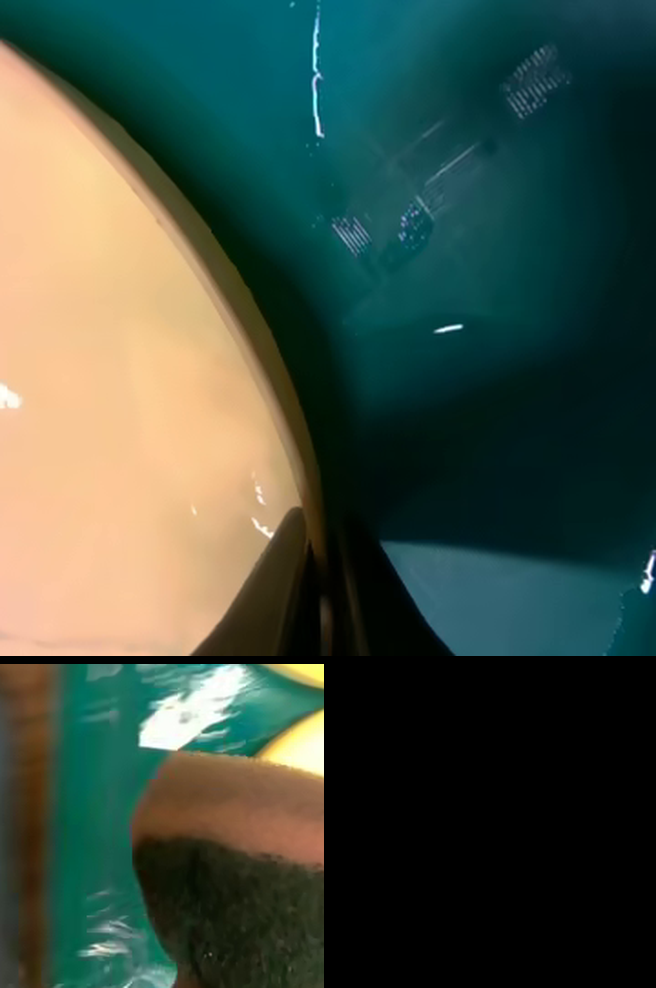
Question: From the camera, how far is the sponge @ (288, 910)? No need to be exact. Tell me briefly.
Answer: The sponge @ (288, 910) sits about 7 cm away.

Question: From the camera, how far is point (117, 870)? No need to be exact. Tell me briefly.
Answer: Point (117, 870) sits about 21 cm away.

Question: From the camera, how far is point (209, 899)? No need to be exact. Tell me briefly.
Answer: Point (209, 899) sits about 7 cm away.

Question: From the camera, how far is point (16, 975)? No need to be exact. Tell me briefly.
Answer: Point (16, 975) sits about 22 cm away.

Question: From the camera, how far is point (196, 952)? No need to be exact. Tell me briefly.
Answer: Point (196, 952) sits about 8 cm away.

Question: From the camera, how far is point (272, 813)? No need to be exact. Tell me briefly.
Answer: Point (272, 813) sits about 7 cm away.

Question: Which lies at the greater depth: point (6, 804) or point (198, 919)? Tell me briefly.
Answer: That would be point (6, 804).

